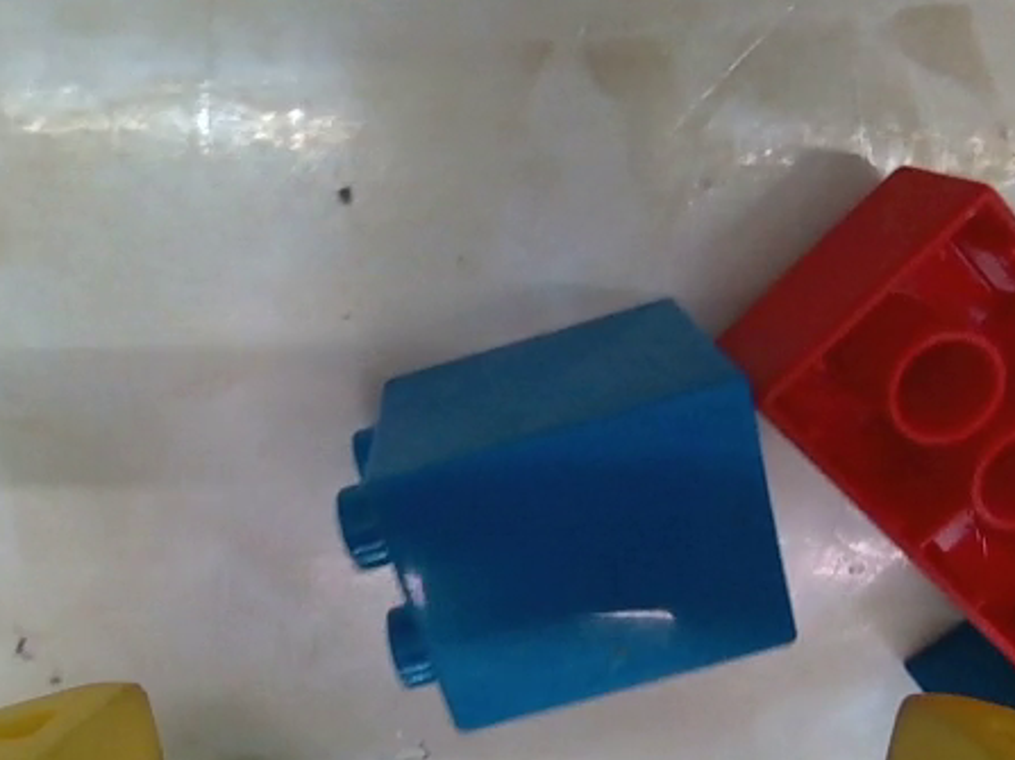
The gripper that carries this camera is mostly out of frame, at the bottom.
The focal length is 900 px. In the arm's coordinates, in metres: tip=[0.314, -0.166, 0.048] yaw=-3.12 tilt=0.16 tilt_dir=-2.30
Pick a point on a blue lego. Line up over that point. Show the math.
Blue lego: at (566, 516)
Where the gripper would land: (521, 721)
Gap right in the image ~ 0.004 m
Gap up in the image ~ 0.024 m
Image right, in the arm's axes = (cos(yaw), sin(yaw)) = (cos(-3.12), sin(-3.12)) = (-1.000, -0.022)
Image up, in the arm's axes = (-sin(yaw), cos(yaw)) = (0.022, -1.000)
Move = gap right * image right + gap up * image up = 0.004 * (-1.000, -0.022) + 0.024 * (0.022, -1.000) = (-0.003, -0.024) m
Target = tip + move = (0.314, -0.166) + (-0.003, -0.024) = (0.311, -0.190) m
Length of the move = sqrt((-0.003)**2 + (-0.024)**2) = 0.024 m
Lined up already (within 0.02 m)? 0.024 >= 0.02, so no
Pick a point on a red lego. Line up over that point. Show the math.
Red lego: at (997, 470)
Where the gripper would land: (521, 721)
Gap right in the image ~ 0.058 m
Gap up in the image ~ 0.021 m
Image right, in the arm's axes = (cos(yaw), sin(yaw)) = (cos(-3.12), sin(-3.12)) = (-1.000, -0.022)
Image up, in the arm's axes = (-sin(yaw), cos(yaw)) = (0.022, -1.000)
Move = gap right * image right + gap up * image up = 0.058 * (-1.000, -0.022) + 0.021 * (0.022, -1.000) = (-0.058, -0.022) m
Target = tip + move = (0.314, -0.166) + (-0.058, -0.022) = (0.256, -0.188) m
Length of the move = sqrt((-0.058)**2 + (-0.022)**2) = 0.062 m
Lined up already (within 0.02 m)? 0.062 >= 0.02, so no
